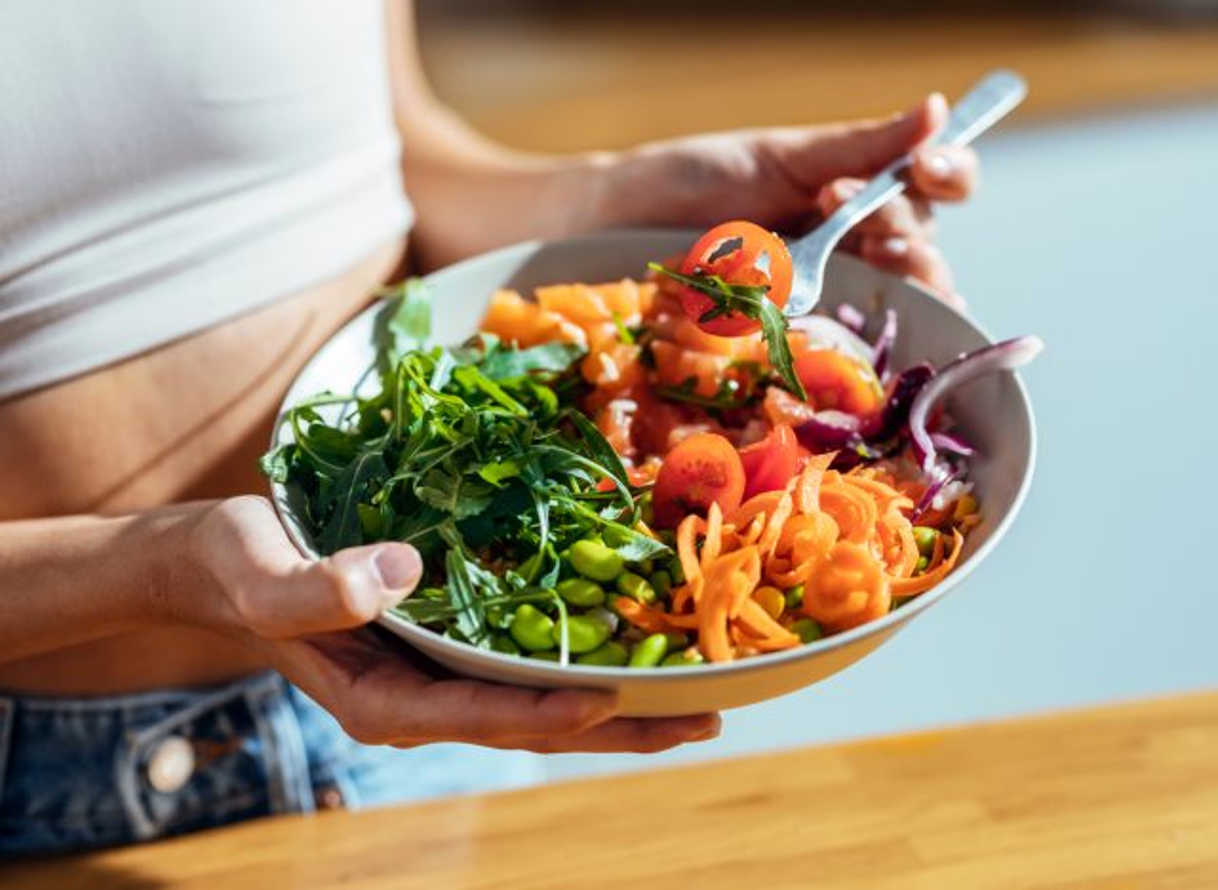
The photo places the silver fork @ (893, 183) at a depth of 72 cm.
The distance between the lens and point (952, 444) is 64 cm.
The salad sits 66 cm from the camera.
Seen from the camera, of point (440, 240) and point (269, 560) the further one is point (440, 240).
